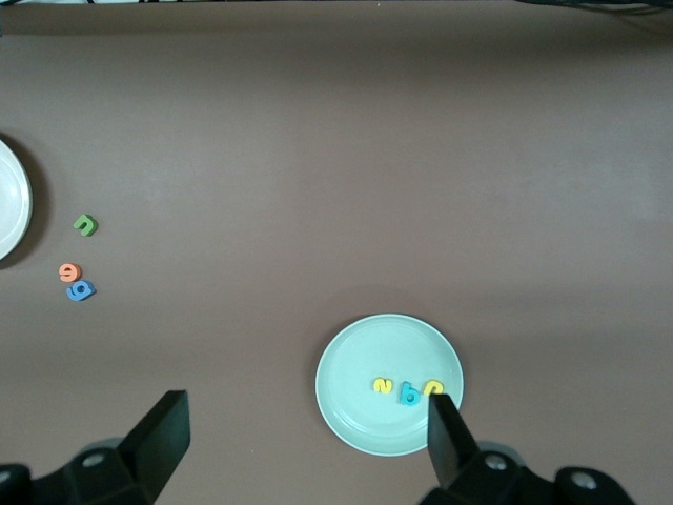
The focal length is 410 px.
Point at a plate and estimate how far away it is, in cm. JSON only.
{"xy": [376, 367], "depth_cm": 56.4}
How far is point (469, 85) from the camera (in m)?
0.536
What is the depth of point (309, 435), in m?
0.579
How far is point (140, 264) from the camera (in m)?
0.566
